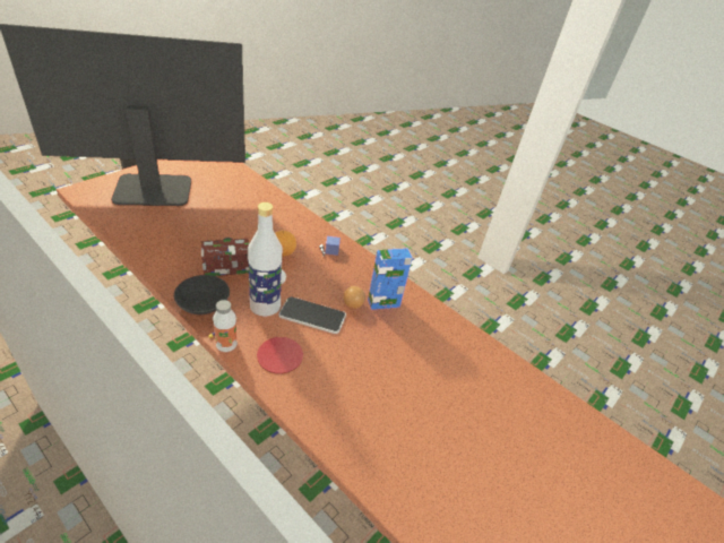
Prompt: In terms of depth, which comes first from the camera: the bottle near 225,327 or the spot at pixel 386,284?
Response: The bottle near 225,327

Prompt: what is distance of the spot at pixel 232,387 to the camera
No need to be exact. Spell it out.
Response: Two hundred six centimetres

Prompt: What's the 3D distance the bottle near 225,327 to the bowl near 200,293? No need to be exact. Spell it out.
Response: Twenty-two centimetres

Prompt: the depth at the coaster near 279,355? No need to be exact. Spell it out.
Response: One hundred thirteen centimetres

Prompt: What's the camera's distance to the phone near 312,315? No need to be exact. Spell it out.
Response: One hundred twenty-four centimetres

